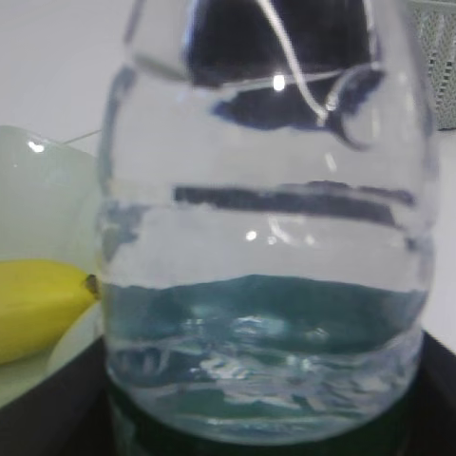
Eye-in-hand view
The lateral move that lines the hand up with the banana is 0.084 m left.
Measured along the approach axis, the fingertips are short of the banana by 0.034 m.
